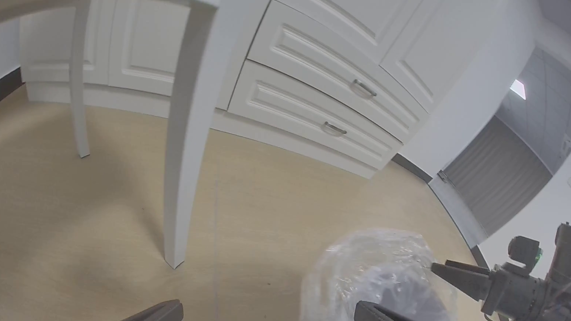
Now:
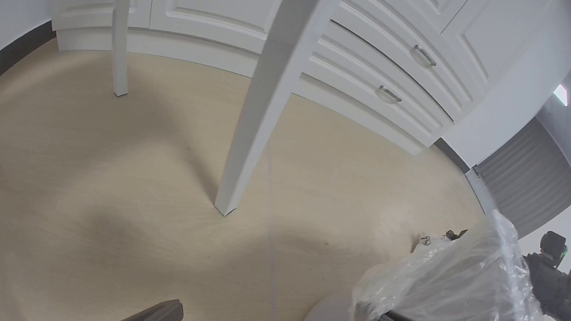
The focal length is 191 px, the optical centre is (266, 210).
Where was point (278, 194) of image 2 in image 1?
[223, 243]
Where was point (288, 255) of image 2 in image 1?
[231, 298]
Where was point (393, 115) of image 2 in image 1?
[342, 147]
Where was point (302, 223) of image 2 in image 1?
[244, 267]
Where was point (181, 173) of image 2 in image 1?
[137, 233]
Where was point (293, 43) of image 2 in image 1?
[179, 161]
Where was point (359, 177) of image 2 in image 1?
[306, 214]
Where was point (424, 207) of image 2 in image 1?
[378, 229]
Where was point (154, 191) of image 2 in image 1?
[115, 251]
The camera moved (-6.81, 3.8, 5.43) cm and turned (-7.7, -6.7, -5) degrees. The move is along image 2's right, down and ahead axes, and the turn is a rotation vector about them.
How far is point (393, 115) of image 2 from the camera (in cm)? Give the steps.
Same point in image 1: (342, 147)
Lens distortion: too large to triangulate
Depth ≈ 61.2 cm
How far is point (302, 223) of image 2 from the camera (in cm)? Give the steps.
Same point in image 1: (244, 267)
Lens distortion: small
Corrected for the turn = (244, 267) rotated by (7.7, 6.7, 5) degrees = (263, 239)
Shift in x = 263 − 302 = -39 px
Pixels from centre = 263 − 266 = -3 px
Depth = (focal length × move right − pixels from centre × move ahead) / shift = (191 × (-6.81) − (-3) × 5.43) / (-39) = (-1300.71 − (-16.29)) / (-39) = -1284.42 / (-39) = 32.9 cm
